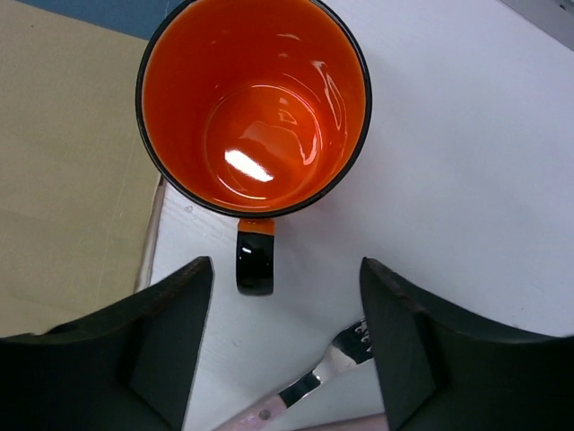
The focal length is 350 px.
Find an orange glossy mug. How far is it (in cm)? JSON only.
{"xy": [256, 108], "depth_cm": 19.4}
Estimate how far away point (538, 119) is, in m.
0.219
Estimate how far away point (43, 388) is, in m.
0.053
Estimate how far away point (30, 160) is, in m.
0.205
